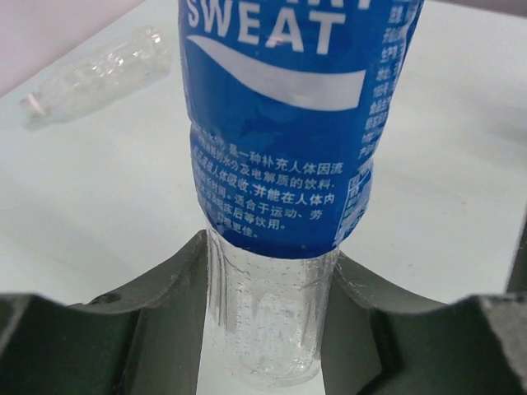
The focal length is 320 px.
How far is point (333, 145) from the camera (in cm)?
6.7
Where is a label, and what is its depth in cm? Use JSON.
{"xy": [290, 80], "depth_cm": 6.0}
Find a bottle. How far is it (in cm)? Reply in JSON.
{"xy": [132, 62], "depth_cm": 45.4}
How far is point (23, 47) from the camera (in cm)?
49.8
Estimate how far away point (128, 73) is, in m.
0.462
